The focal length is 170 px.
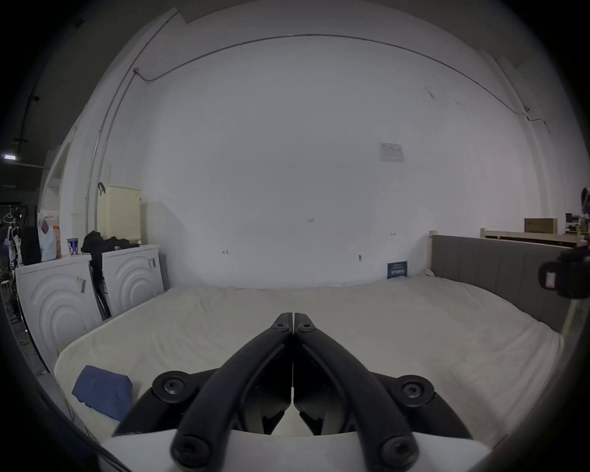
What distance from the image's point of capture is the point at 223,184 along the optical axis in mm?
1225

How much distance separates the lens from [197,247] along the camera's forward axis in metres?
1.260

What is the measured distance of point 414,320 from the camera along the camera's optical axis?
557 millimetres

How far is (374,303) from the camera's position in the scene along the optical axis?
0.796 m

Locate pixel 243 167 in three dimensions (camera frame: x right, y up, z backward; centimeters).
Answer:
(-38.9, 52.0, -121.0)

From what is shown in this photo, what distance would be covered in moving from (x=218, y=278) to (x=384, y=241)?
4.235 feet

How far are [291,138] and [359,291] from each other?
117.0 centimetres

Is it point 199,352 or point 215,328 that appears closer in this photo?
point 199,352

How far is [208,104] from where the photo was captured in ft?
3.914

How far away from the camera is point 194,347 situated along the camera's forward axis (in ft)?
1.556

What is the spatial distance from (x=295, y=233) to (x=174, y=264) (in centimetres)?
108.7

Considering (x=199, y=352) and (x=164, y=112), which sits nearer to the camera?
(x=199, y=352)

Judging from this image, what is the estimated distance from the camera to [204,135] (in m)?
1.212

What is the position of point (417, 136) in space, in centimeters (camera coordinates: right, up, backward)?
(105.7, 86.9, -111.3)

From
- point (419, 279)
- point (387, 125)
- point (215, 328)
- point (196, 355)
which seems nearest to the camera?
point (196, 355)

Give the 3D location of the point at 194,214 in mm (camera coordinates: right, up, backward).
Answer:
(-802, 177, -1250)

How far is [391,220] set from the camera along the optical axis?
117.2 cm

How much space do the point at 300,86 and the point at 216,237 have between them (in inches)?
57.20

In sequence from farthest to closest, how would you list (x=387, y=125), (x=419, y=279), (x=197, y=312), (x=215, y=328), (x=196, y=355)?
(x=387, y=125)
(x=419, y=279)
(x=197, y=312)
(x=215, y=328)
(x=196, y=355)

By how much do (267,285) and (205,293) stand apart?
44.6 centimetres

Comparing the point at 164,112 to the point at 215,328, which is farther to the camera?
the point at 164,112

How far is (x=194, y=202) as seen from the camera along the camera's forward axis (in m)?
1.246

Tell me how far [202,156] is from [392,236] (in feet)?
5.362
